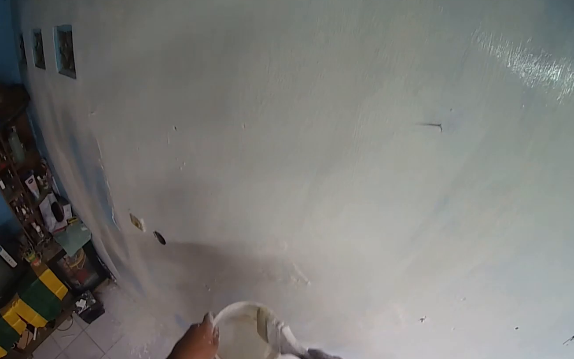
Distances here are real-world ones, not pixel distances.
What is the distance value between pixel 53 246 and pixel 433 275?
204.8 cm

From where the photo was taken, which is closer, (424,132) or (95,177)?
(424,132)

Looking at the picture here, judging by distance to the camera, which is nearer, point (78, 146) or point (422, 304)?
point (422, 304)

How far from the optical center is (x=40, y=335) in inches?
47.06

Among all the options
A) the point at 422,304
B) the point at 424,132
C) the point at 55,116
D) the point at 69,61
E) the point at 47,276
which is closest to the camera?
the point at 424,132

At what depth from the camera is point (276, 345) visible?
38.1 centimetres

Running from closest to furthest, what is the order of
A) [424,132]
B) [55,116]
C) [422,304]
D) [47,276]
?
[424,132] → [422,304] → [55,116] → [47,276]

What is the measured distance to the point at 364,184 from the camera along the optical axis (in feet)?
1.39

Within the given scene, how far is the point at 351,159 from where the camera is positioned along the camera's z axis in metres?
0.41

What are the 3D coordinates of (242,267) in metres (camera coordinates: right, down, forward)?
(-0.120, 0.241, 0.710)

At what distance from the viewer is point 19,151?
978mm

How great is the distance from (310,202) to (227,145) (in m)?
0.19

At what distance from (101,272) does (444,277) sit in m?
2.31

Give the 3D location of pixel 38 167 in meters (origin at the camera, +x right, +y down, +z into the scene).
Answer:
(-1.545, -0.153, 1.180)

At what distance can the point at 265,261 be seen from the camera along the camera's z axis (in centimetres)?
64.7

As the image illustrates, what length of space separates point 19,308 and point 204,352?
176.8 cm

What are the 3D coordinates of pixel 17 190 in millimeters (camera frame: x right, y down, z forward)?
(-1621, -10, 1034)

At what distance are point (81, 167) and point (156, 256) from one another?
1.806ft

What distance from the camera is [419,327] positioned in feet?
1.64

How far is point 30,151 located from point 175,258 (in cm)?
122.6

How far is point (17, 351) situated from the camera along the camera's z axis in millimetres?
920

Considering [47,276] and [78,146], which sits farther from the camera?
[47,276]

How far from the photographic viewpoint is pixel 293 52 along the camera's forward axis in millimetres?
363
